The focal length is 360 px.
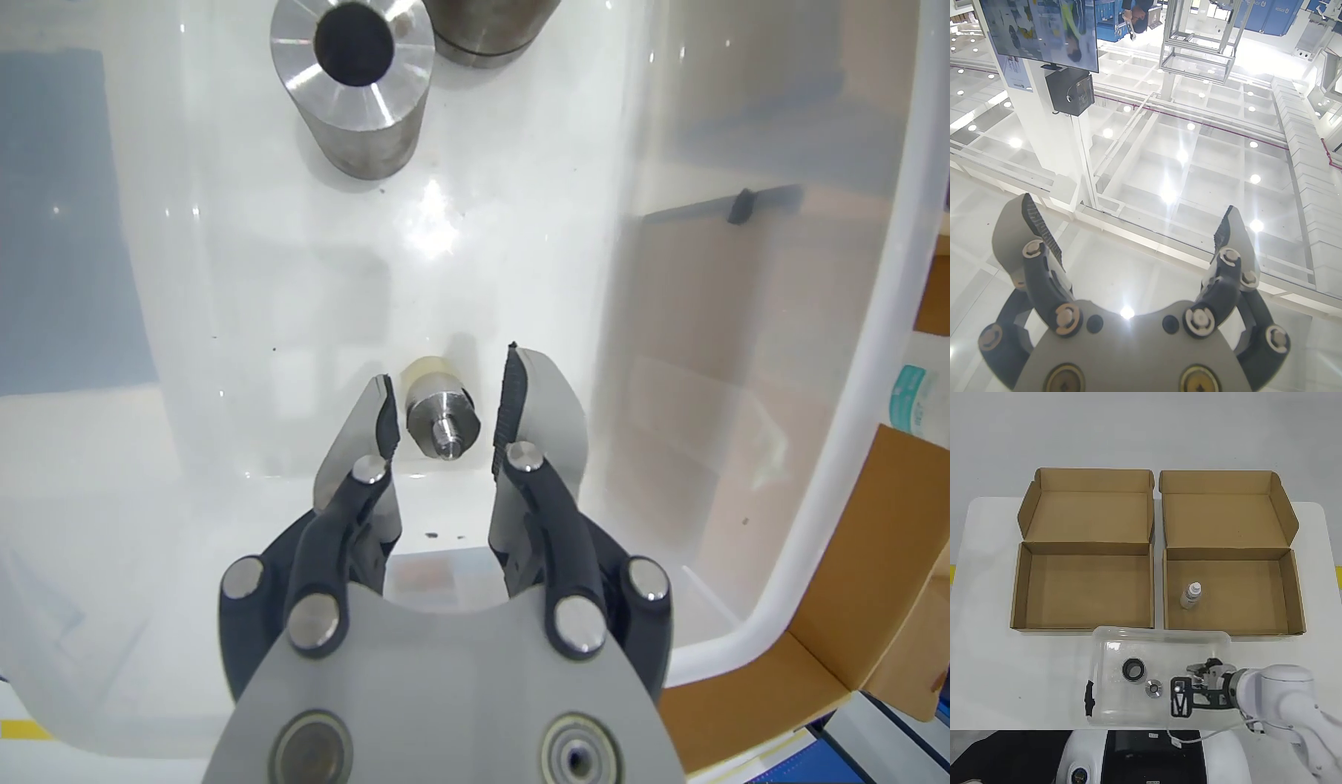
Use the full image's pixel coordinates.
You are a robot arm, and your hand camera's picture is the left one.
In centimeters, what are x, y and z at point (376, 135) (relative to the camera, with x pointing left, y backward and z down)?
(2.2, -9.0, -6.3)

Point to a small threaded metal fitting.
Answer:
[441, 416]

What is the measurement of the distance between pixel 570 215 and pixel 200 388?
0.169m

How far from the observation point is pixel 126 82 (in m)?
0.104

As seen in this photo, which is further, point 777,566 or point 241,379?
point 241,379

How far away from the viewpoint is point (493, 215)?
0.469 feet

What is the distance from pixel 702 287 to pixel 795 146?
46mm

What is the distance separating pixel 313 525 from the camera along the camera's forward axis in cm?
7.4

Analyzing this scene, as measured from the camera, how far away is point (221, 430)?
150 mm

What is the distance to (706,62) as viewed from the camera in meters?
0.110

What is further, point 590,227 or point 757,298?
point 590,227

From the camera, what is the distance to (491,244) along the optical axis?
14.6 centimetres

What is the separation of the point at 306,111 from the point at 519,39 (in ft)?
0.254

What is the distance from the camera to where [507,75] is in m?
0.128

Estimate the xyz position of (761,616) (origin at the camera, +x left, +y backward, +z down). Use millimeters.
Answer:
(-92, -99, 72)

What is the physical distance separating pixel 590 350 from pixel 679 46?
0.123 metres

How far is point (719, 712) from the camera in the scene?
0.230 metres

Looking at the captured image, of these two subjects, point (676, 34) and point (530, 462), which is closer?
point (530, 462)

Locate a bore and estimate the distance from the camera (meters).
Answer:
[353, 82], 0.085 meters
